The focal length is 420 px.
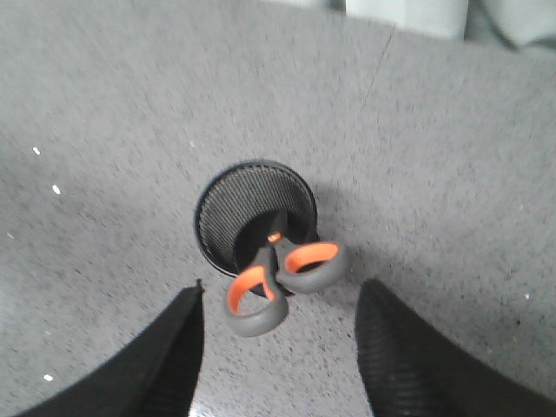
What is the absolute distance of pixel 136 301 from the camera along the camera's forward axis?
1.276ft

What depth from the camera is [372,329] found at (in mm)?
101

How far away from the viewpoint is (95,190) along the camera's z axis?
441mm

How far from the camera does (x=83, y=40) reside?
1.724 ft

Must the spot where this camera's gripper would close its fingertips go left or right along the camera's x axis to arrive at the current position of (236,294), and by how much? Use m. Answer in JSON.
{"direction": "left", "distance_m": 0.027}

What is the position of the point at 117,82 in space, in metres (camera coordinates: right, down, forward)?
(-0.188, -0.134, 0.493)

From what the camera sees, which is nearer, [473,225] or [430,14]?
[473,225]

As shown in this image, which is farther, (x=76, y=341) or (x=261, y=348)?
(x=76, y=341)

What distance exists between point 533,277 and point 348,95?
23.6 centimetres

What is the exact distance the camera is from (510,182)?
38.0 cm

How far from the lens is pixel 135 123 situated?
0.467m

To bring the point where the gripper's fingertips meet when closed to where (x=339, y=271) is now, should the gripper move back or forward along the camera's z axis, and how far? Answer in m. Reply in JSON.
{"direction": "forward", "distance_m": 0.101}

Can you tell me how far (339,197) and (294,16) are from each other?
0.752 ft

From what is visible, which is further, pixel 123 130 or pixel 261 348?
pixel 123 130

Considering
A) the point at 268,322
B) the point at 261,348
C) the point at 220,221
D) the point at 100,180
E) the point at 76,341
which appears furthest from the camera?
the point at 100,180

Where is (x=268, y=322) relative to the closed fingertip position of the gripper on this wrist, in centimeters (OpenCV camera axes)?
(-0.7, 2.7, 8.6)

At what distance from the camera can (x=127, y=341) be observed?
376 mm

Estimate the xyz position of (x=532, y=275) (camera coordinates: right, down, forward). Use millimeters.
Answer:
(203, 62, 347)

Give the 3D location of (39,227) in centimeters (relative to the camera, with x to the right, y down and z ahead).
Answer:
(-24.4, 2.8, 43.4)

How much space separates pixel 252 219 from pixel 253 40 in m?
0.236

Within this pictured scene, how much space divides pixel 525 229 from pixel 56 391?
423mm

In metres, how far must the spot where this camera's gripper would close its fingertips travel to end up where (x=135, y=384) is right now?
0.053

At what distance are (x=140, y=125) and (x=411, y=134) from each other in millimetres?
285

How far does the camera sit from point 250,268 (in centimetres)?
25.9

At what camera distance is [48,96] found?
50.0cm

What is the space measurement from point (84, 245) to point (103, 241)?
20 mm

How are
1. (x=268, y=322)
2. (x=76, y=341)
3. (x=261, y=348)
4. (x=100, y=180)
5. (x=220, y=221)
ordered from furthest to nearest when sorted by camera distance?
(x=100, y=180), (x=76, y=341), (x=261, y=348), (x=220, y=221), (x=268, y=322)
